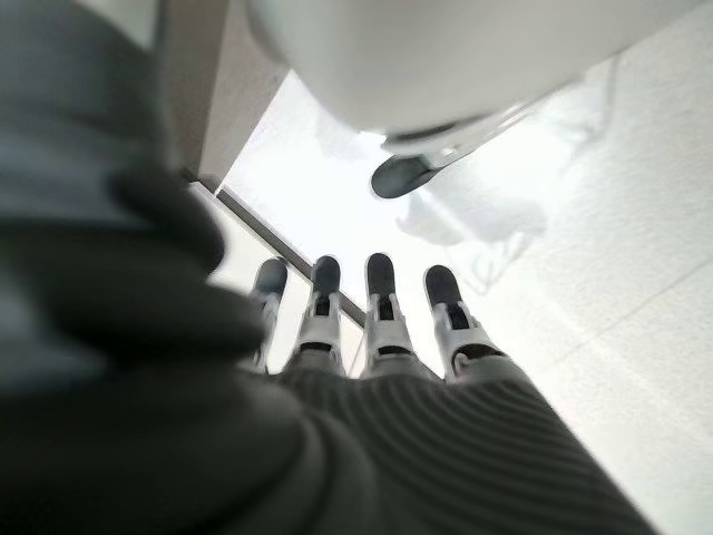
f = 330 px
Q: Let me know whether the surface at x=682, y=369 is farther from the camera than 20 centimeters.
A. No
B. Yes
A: B. Yes
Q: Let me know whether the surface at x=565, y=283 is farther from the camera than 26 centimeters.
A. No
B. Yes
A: B. Yes
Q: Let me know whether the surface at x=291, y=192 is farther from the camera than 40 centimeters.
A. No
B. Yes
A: B. Yes
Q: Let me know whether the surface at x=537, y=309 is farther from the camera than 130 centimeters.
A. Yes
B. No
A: B. No
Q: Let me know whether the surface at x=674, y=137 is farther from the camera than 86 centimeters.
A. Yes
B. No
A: B. No
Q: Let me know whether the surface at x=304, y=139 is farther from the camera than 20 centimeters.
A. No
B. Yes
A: B. Yes
